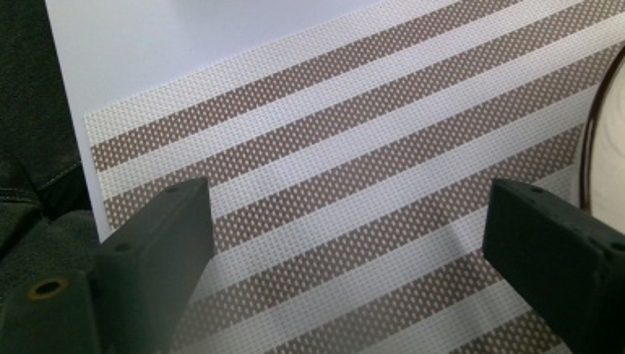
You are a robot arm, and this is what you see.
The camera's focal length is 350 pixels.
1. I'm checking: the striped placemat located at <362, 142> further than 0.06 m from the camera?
yes
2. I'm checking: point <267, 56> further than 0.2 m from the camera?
no
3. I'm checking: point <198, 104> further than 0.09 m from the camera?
yes
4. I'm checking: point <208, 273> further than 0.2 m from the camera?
no
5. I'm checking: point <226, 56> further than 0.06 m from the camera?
yes
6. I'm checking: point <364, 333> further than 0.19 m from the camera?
no
